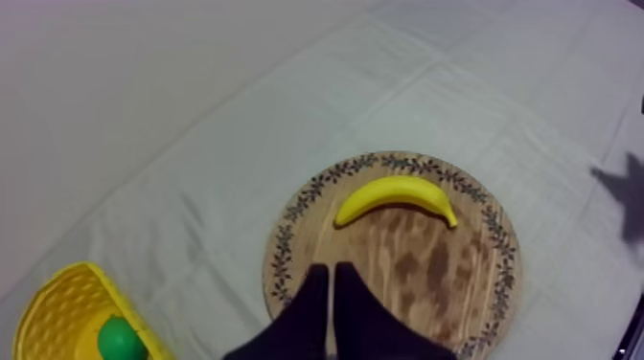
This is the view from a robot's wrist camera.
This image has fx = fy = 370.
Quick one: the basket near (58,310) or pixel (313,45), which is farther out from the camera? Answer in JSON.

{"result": "pixel (313,45)"}

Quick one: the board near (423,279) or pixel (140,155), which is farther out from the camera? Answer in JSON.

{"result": "pixel (140,155)"}

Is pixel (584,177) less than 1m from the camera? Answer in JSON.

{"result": true}

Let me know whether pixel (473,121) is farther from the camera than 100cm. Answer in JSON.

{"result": false}

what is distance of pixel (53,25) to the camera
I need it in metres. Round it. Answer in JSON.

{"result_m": 0.33}

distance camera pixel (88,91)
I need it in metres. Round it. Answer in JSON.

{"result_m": 0.42}

